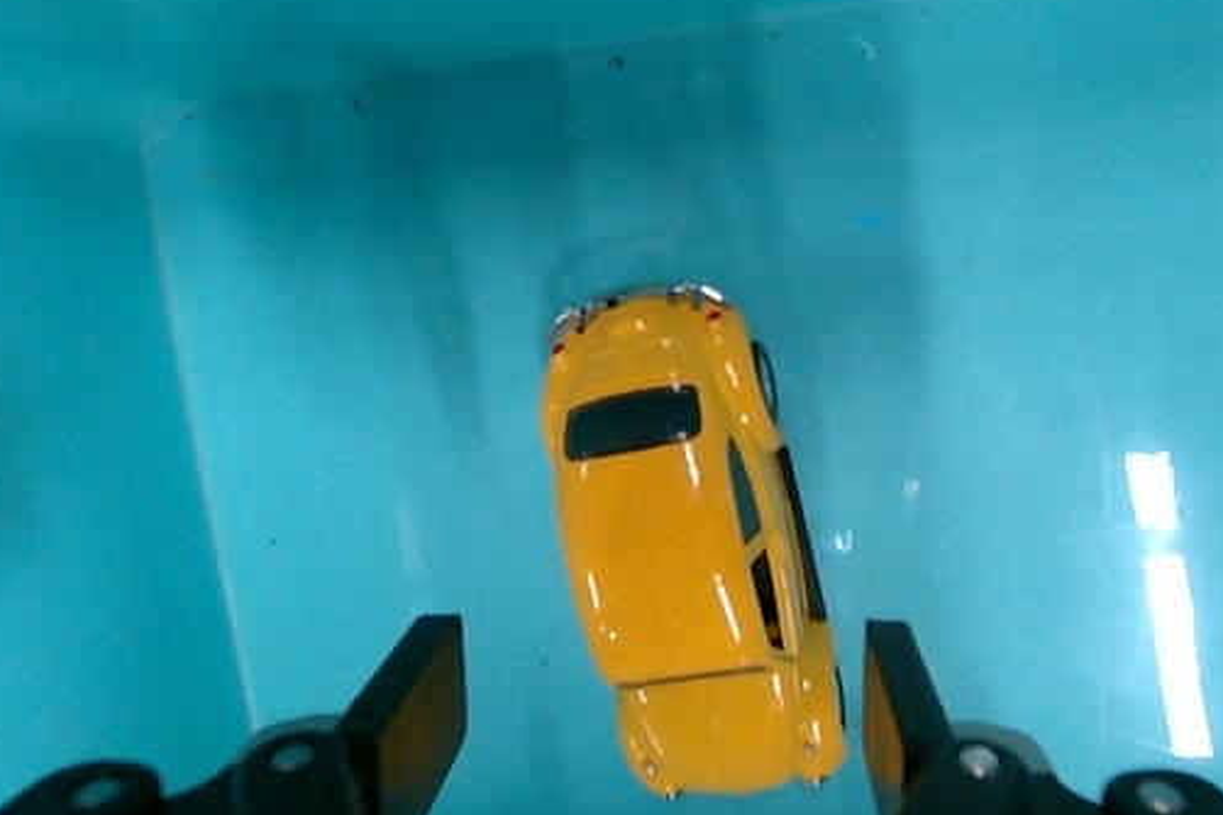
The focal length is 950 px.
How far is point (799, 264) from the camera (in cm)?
19.5
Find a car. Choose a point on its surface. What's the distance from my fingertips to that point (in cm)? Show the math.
Where the fingertips would meet: at (668, 662), depth ~ 16.4 cm
Car: at (674, 533), depth ~ 16.5 cm
Forward = object depth - fingertip depth = 16.5 - 16.4 = 0.1 cm
Right of the fingertips ~ 0.1 cm
Down from the fingertips ~ -2.2 cm
Distance = sqrt(forward**2 + right**2 + down**2) = sqrt(0.1**2 + 0.1**2 + (-2.2)**2) = 2.2 cm
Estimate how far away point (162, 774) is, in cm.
20.8
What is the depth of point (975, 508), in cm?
19.7
